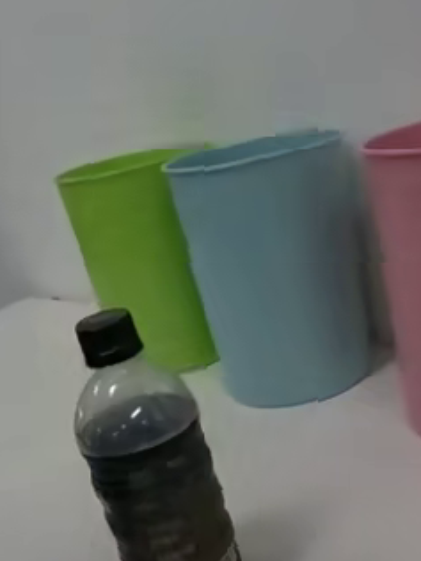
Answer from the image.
- the point at (206, 354) depth: 0.772m
- direct distance the point at (39, 521)–the point at (244, 201): 0.301m
- viewer distance to the point at (183, 105): 0.816m
- the point at (39, 521) distance to camera: 0.539m
- depth offset the point at (244, 201) relative to the point at (398, 176): 0.127m
- Euclidean the point at (183, 105)–the point at (22, 135): 0.360m
